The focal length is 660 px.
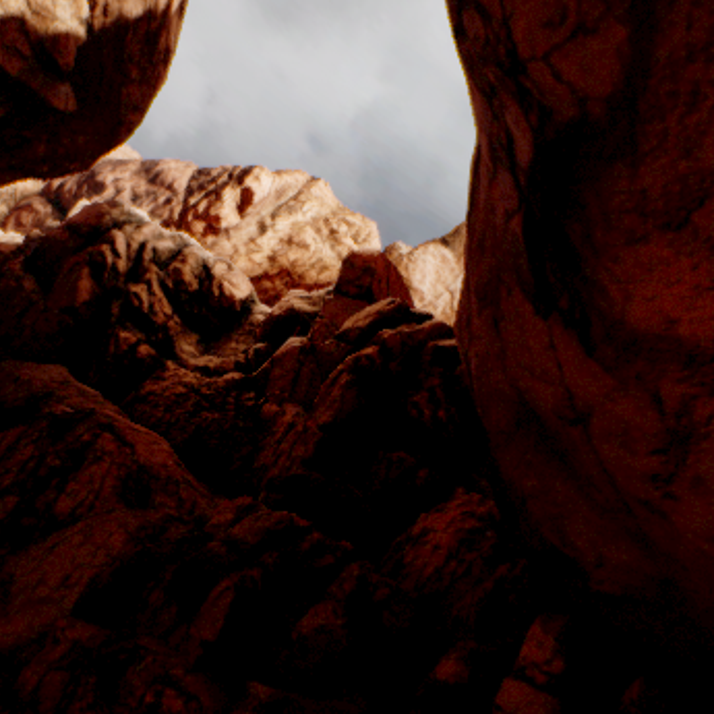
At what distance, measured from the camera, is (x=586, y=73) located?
5.67 m

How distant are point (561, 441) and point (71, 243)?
29556 mm

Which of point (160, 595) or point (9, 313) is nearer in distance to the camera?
point (160, 595)

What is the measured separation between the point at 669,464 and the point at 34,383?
24938mm

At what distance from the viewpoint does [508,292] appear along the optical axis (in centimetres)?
983

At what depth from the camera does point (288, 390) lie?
28740 millimetres

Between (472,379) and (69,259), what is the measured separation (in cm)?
2699

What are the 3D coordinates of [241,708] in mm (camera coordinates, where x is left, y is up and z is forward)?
(2296, -6946, 12206)

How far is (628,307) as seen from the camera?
23.7 feet

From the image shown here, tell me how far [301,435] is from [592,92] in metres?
20.4

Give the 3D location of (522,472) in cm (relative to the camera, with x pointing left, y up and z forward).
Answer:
(-265, -195, 1094)

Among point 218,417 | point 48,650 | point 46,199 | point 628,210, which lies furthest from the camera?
point 46,199

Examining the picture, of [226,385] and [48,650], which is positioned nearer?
[48,650]

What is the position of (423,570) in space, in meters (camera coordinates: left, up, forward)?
(-1.77, -5.96, 17.98)

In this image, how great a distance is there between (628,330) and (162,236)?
32.8 meters

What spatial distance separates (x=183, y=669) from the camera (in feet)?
42.3

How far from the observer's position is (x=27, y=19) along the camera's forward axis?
18.0 m

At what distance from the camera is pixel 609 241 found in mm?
6759

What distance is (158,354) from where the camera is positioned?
1320 inches

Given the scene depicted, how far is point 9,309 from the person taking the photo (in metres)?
31.7

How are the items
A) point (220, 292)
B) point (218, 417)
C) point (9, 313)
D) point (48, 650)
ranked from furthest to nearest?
point (220, 292)
point (9, 313)
point (218, 417)
point (48, 650)

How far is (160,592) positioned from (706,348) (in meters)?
13.1

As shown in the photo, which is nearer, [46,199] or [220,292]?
[220,292]
